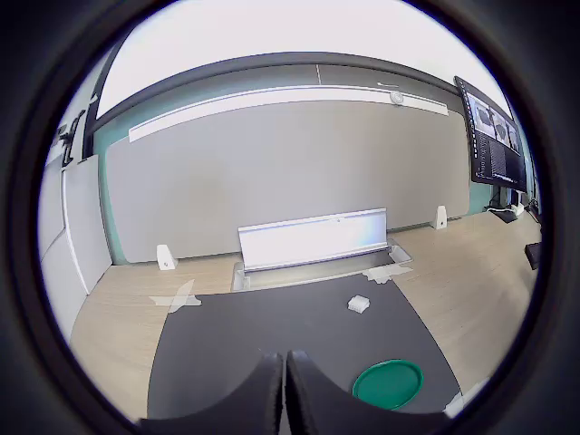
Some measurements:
The estimated depth of the spot at pixel (426, 384) from the camera is 6.9 inches.
The estimated depth of the spot at pixel (222, 42) from the camera is 14.6 inches.
The estimated depth of the spot at pixel (348, 329) from the camera is 12.3 inches.
The estimated depth of the spot at pixel (165, 279) from the camera is 18.8 inches.
The estimated depth of the spot at pixel (318, 321) from the camera is 13.3 inches.
The estimated depth of the spot at pixel (406, 235) from the camera is 22.0 inches.
The depth of the spot at pixel (227, 223) is 20.2 inches.
The direct distance between the spot at pixel (227, 223) and the spot at pixel (318, 321) works out to 11.0 inches.
